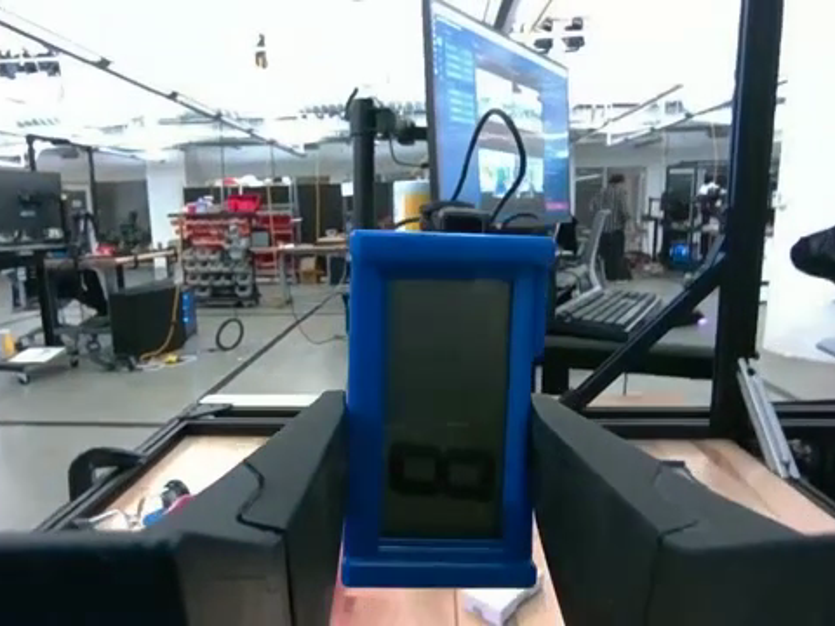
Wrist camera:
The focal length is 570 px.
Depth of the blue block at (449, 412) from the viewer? 10 centimeters.
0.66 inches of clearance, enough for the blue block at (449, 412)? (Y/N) N.
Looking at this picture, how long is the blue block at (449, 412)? 6 centimeters.
